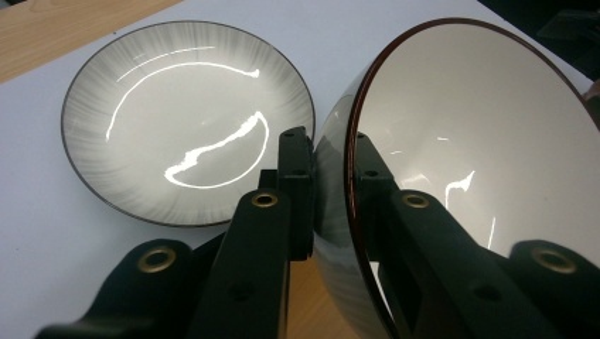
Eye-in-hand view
Does the plate located at (188, 119) lie farther from the camera than the bowl located at (483, 161)? Return a boolean.

true

Does pixel (255, 182) lie farther from the camera than pixel (471, 204)? Return a boolean.

true

Does pixel (529, 181) lie farther from the camera than pixel (398, 211)? Return a boolean.

true

Does pixel (552, 184) lie farther from the camera than pixel (382, 301)? Return a boolean.

true

